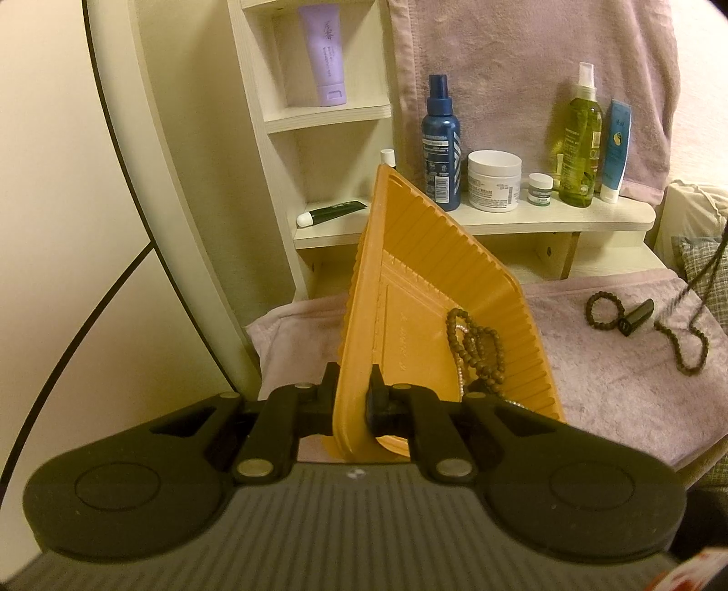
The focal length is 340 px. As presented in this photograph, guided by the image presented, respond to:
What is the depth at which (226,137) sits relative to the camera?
375 millimetres

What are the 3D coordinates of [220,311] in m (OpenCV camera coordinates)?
(-0.214, 0.036, 0.501)

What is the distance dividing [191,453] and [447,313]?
0.30 meters

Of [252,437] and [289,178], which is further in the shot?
[289,178]

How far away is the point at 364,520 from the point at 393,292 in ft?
0.81

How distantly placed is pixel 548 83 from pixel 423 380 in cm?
35.8

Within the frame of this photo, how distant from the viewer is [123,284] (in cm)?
34.4

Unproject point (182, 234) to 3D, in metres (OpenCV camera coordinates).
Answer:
(-0.236, -0.073, 0.410)

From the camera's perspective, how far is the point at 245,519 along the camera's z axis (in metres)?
0.04

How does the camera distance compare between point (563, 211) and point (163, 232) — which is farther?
point (163, 232)

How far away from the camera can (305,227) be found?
37.1cm

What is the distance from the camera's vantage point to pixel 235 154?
390 millimetres

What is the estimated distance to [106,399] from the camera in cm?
29.0

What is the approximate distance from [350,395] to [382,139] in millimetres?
343

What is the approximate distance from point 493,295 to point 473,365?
0.10 meters

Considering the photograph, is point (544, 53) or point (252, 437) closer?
point (252, 437)

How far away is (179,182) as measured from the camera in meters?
0.38

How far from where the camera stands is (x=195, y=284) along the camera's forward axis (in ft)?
1.51

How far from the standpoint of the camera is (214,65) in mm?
314

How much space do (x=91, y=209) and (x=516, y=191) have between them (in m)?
0.48

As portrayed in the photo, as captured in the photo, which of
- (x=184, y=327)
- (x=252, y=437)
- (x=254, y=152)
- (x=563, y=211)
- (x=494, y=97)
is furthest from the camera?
(x=184, y=327)

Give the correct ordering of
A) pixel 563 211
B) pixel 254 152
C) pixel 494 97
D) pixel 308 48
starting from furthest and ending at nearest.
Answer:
pixel 254 152 > pixel 563 211 > pixel 494 97 > pixel 308 48

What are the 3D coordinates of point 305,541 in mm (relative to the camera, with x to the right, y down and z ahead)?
(-8, 39, 41)
